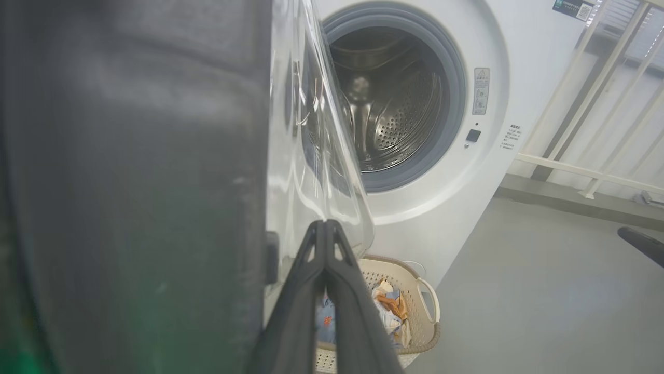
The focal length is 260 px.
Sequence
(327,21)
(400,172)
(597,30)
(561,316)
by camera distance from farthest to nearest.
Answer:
(597,30)
(561,316)
(400,172)
(327,21)

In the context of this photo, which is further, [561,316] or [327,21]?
[561,316]

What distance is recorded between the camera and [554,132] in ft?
4.19

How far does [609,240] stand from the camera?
110.9 cm

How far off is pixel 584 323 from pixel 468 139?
0.70 metres

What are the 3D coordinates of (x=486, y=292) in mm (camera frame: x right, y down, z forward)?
(458, 330, 748)

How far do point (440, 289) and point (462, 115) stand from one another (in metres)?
0.51

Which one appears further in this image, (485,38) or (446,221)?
(446,221)

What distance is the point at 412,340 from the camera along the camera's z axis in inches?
20.58

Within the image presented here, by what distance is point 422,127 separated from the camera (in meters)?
0.50

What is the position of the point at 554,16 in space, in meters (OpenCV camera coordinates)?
(0.337, -0.246, 0.369)

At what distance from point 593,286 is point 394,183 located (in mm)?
872

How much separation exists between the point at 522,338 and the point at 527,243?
1.607 feet

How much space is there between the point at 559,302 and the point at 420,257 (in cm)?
52.1

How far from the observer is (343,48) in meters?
0.42

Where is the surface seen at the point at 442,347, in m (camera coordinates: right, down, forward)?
(0.257, 0.385, 0.584)

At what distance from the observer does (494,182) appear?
51.3 cm

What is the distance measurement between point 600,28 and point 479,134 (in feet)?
3.57

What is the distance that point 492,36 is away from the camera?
39.2cm

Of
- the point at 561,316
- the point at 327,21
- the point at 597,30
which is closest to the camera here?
the point at 327,21

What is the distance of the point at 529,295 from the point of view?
29.95 inches

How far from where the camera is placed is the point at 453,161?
51.3cm

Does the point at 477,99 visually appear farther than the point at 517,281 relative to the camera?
No
